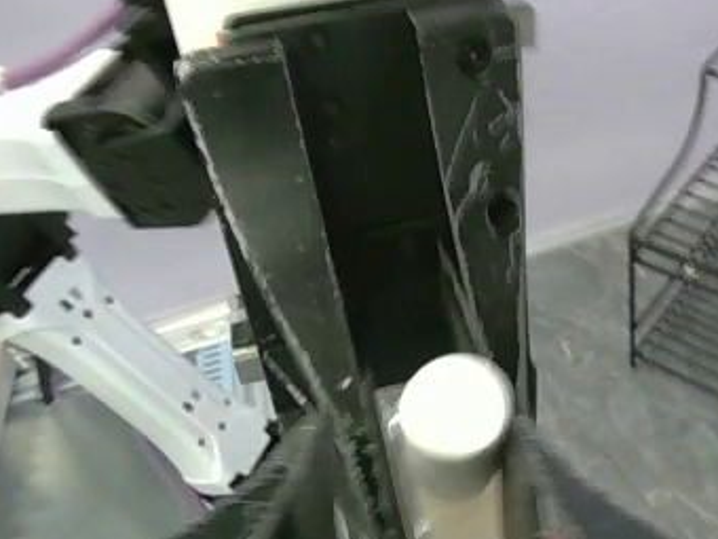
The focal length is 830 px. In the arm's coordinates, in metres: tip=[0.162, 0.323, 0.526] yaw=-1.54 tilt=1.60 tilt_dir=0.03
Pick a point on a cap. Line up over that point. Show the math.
Cap: pixel (455, 413)
Going straight down, the gripper lands at: (420, 434)
Offset right in the picture ~ 0.008 m
Offset up in the picture ~ -0.006 m (as if seen from straight overhead; perspective puts the point's pixel above the landing spot)
Picture right, in the arm's axes = (cos(yaw), sin(yaw)) = (cos(-1.54), sin(-1.54)) = (0.031, -1.000)
Picture up, in the arm's axes = (-sin(yaw), cos(yaw)) = (1.000, 0.031)
Move = offset right * picture right + offset up * picture up = 0.008 * (0.031, -1.000) + (-0.006) * (1.000, 0.031) = (-0.006, -0.008) m
Goal = tip + move = (0.162, 0.323) + (-0.006, -0.008) = (0.156, 0.315) m
Length of the move = sqrt((-0.006)**2 + (-0.008)**2) = 0.010 m
Already lined up (within 0.02 m)? 0.010 < 0.02, so yes
